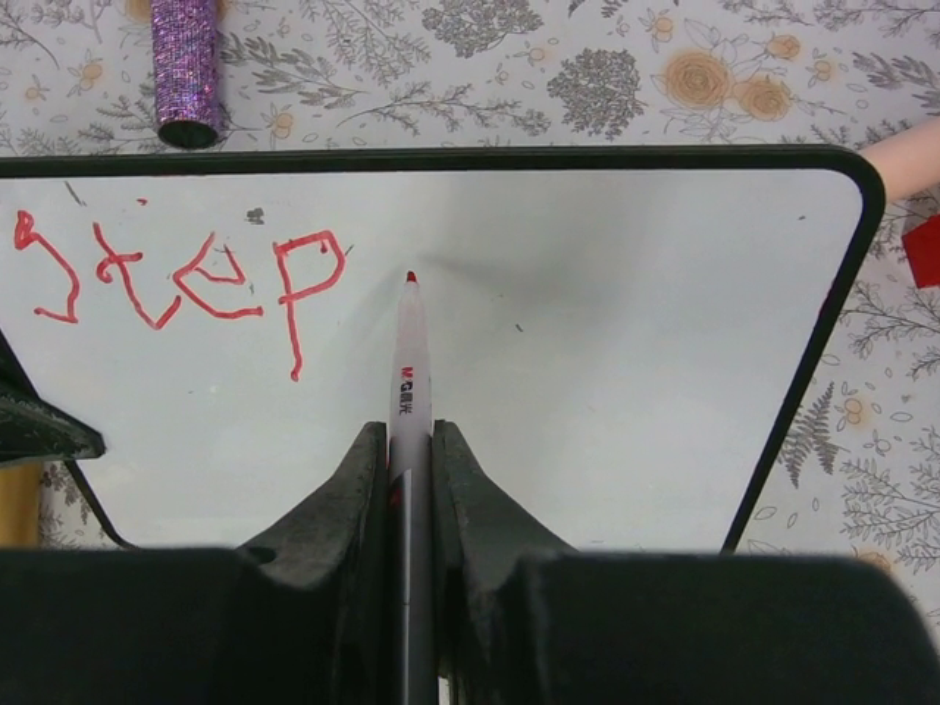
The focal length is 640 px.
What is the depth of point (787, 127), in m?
0.373
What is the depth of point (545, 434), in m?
0.249
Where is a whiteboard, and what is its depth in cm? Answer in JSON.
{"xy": [626, 268], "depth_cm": 20.1}
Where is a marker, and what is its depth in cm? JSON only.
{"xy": [414, 669], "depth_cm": 8.6}
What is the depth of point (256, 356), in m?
0.239
